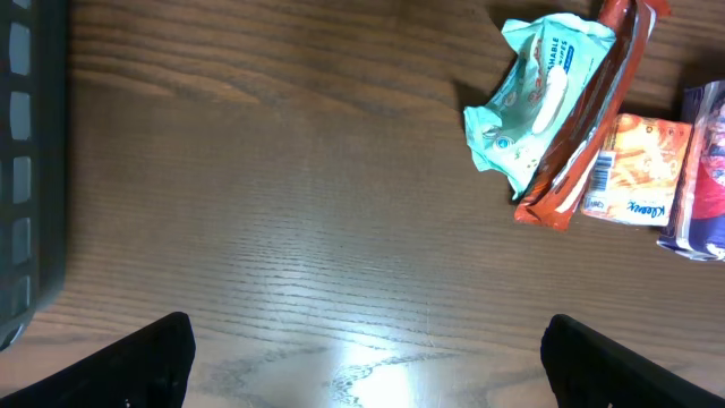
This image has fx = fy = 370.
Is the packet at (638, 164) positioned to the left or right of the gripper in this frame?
right

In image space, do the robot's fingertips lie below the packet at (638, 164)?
yes

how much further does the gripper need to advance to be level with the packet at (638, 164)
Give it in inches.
about 6.6 in

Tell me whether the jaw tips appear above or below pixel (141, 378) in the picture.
above

